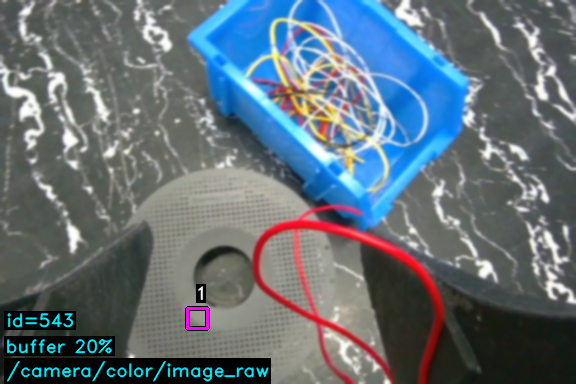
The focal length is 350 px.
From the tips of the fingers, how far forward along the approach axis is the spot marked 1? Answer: Approximately 28 mm
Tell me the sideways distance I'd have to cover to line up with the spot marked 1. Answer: Left by 51 mm
